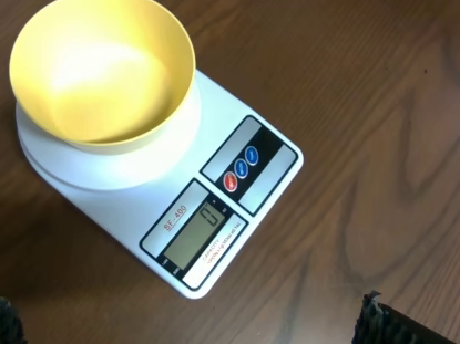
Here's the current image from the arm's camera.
For the next grasp on the pale-yellow bowl @ 102,74, shift left or shift right?
1) left
2) right
1
Along the gripper's forward direction, how far do the fingertips have left to the pale-yellow bowl @ 102,74?
1) 0.223 metres
2) 0.391 metres
1
Depth of the white scale @ 244,163 from the viewer?
1) 0.074 metres
2) 0.184 metres
3) 0.290 metres
4) 0.117 metres
3
What lateral offset separates the white scale @ 244,163 from the gripper's fingertips?
1) left: 0.043 metres
2) right: 0.043 metres
2
